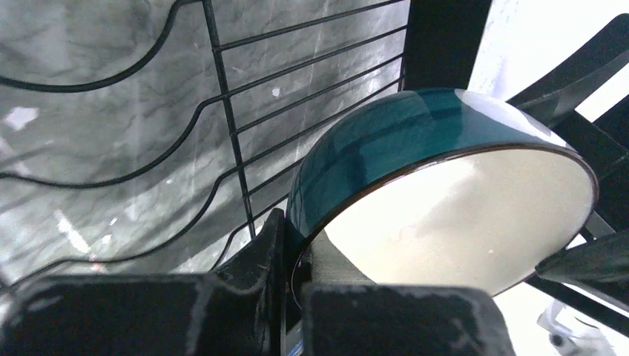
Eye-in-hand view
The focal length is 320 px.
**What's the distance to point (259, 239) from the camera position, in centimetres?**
10.6 cm

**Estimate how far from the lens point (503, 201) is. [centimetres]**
14.4 cm

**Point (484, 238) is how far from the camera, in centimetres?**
15.9 cm

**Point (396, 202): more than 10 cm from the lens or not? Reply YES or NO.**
YES

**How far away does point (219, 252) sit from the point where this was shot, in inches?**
7.9 in

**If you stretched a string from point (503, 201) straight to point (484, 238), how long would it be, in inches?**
1.0 in

